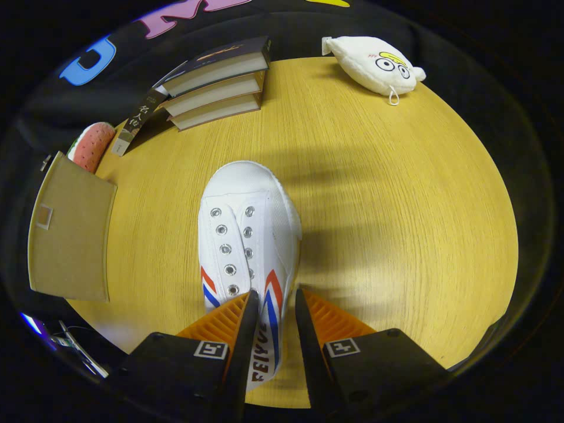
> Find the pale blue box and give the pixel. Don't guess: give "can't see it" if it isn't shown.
can't see it
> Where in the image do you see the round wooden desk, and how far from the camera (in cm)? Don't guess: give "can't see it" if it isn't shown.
(392, 193), 17.2 cm
